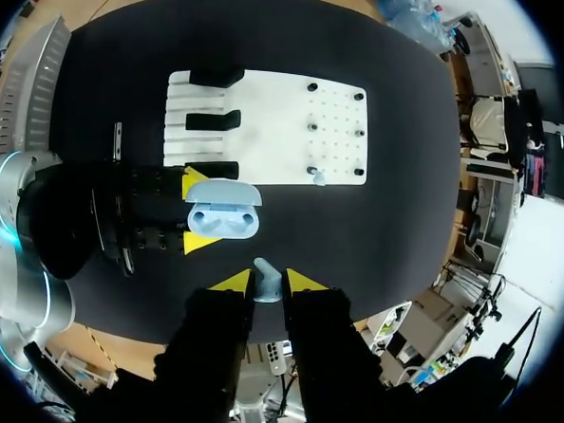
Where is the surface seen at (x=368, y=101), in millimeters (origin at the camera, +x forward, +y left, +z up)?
(276, -147, 180)

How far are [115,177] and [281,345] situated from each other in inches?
22.45

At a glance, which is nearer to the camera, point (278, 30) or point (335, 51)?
point (278, 30)

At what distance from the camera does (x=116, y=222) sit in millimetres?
118

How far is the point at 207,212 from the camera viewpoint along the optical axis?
0.416 feet

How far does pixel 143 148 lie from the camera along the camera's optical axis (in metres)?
0.214

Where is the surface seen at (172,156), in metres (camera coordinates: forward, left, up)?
(0.223, 0.140, 0.068)

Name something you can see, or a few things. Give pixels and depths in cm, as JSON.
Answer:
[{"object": "open case", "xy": [223, 216], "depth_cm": 13.1}, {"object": "white board", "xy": [271, 102], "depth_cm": 23.7}, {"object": "small pale blue earbud", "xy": [267, 280], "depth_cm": 9.5}]

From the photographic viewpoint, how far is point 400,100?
0.291 meters

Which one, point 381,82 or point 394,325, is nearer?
point 381,82

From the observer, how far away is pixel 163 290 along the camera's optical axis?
0.270 meters

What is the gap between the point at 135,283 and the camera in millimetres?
253

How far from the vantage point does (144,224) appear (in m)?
0.134

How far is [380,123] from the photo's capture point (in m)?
0.291

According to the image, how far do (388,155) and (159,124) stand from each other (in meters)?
0.366

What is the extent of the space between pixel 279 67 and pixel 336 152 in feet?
0.492

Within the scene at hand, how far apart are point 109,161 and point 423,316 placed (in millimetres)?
1905
